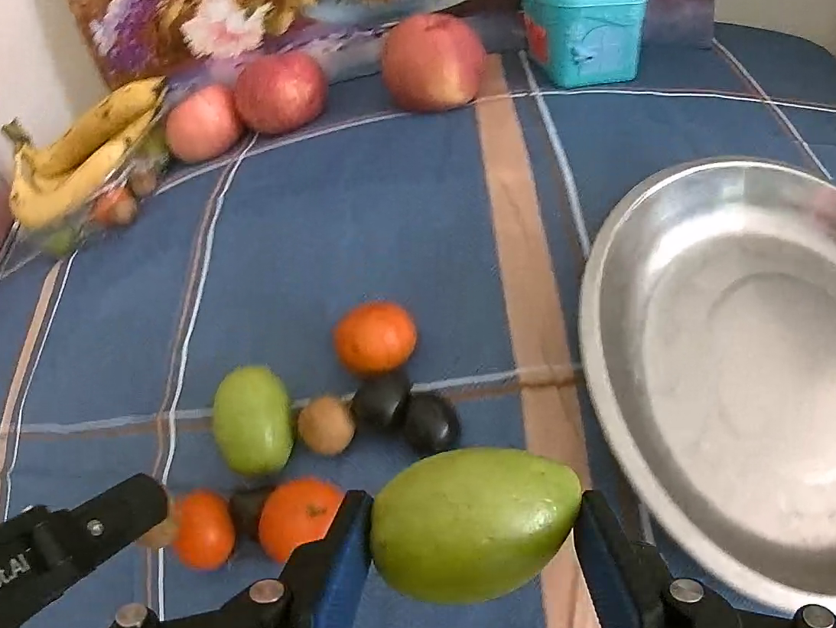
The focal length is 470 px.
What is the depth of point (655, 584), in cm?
7.6
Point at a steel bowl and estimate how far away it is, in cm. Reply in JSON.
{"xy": [780, 367], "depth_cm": 19.3}
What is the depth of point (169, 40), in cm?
27.8
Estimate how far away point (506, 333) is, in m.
0.22
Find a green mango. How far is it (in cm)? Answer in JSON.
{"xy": [466, 526], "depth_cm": 9.7}
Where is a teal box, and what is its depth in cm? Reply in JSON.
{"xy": [585, 32], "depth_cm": 25.5}
